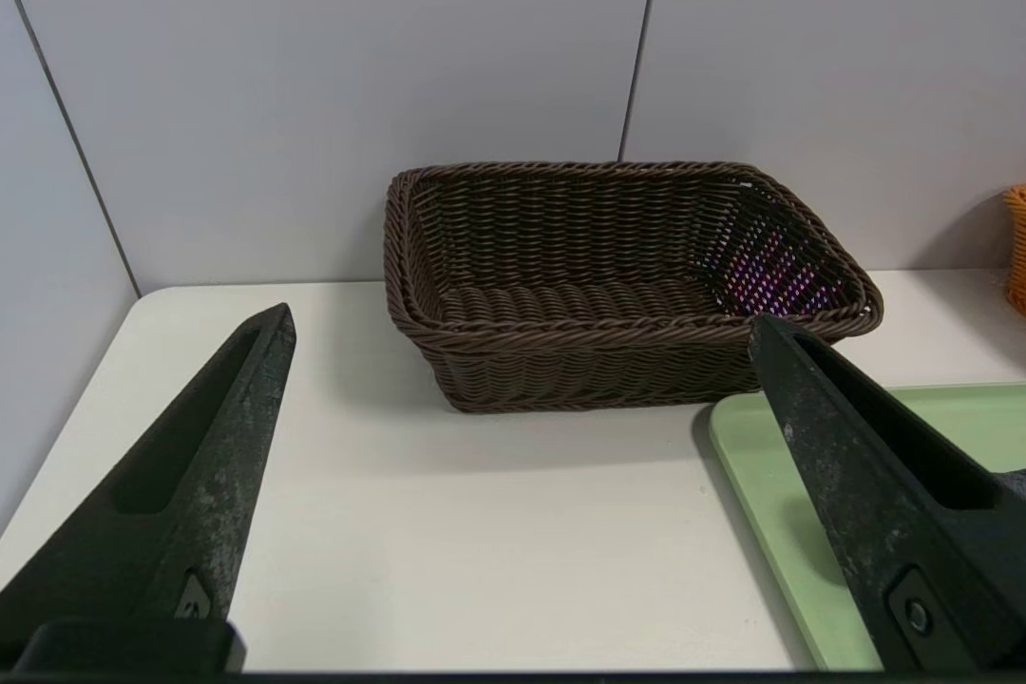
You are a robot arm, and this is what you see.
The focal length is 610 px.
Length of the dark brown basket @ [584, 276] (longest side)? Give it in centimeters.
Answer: 29.3
